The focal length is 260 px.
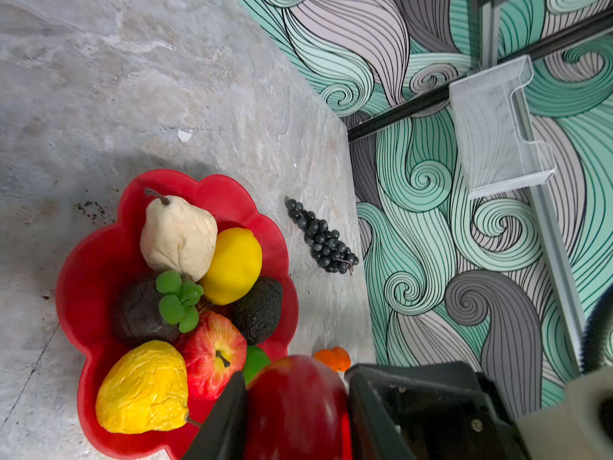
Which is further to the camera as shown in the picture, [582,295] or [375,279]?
[375,279]

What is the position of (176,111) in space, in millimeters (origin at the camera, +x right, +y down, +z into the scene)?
(-161, -136, 314)

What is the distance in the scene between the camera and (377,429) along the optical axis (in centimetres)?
6.3

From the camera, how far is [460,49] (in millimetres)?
660

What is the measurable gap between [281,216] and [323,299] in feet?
0.59

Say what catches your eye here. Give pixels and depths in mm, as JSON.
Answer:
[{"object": "apple", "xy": [215, 350], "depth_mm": 219}, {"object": "red fruit bowl", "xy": [90, 278], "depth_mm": 178}, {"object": "cream pear", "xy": [178, 234], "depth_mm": 205}, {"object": "mangosteen", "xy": [139, 315], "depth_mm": 186}, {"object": "avocado", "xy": [257, 310], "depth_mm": 284}, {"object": "lemon", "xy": [234, 264], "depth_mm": 267}]

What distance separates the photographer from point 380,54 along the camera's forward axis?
65.5 centimetres

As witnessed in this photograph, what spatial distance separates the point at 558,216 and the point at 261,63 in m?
0.71

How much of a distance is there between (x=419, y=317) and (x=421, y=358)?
99 mm

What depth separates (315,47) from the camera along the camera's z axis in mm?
615

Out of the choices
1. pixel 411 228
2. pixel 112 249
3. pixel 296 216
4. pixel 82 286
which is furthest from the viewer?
pixel 411 228

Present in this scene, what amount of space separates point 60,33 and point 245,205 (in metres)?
0.22

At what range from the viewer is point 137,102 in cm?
27.3

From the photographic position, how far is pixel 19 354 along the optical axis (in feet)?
0.54

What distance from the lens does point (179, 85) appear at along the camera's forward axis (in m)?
0.32

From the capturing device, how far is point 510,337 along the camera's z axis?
24.12 inches

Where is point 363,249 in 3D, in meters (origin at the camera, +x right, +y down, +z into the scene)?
(0.176, 0.059, 0.824)

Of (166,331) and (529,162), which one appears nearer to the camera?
(166,331)
